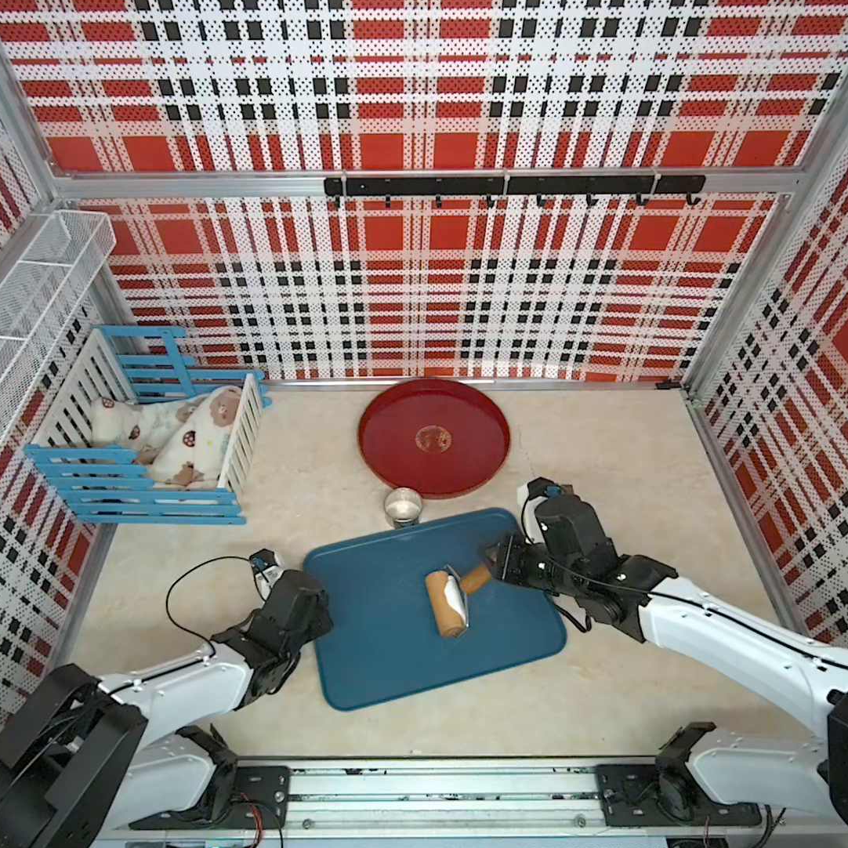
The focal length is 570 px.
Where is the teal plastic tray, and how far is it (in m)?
(386, 643), 0.872 m
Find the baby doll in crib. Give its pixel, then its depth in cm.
(182, 443), 105.5 cm
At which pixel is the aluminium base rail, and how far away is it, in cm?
(218, 820), 72.1 cm
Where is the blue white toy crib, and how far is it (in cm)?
(142, 364), 119.0 cm
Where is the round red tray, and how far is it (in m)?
(435, 438), 1.142 m
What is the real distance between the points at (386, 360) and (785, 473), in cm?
78.7
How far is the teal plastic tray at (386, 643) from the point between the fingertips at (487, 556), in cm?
20.4
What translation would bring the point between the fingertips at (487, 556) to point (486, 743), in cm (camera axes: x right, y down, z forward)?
-1.0, 25.1, -5.1
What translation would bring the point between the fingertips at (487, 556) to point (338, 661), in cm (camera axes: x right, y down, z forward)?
-22.2, 15.9, 0.4
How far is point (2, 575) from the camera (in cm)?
82.0
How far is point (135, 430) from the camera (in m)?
1.089
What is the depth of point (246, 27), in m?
0.764
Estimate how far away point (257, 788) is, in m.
0.752
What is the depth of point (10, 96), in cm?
79.9
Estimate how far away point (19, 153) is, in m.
0.857
